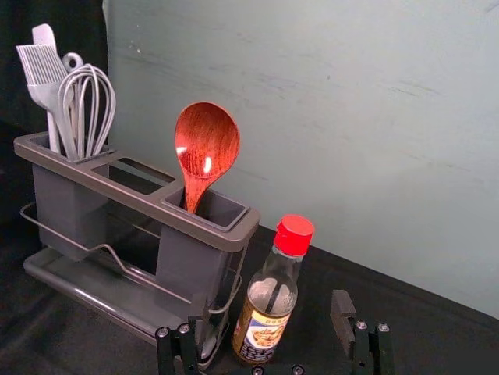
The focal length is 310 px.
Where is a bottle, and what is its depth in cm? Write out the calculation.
Position in the image: (269, 300)
Edges: (250, 280), (296, 297)
Size in the image = √((296 - 250)² + (297 - 280)²) = 49 px
Real size ≈ 4.6 cm
Depth = focal length · real size / size in the image = 310 · 4.6 / 49 = 29.1 cm
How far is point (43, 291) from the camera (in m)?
0.337
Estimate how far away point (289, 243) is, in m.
0.262
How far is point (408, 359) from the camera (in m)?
0.393
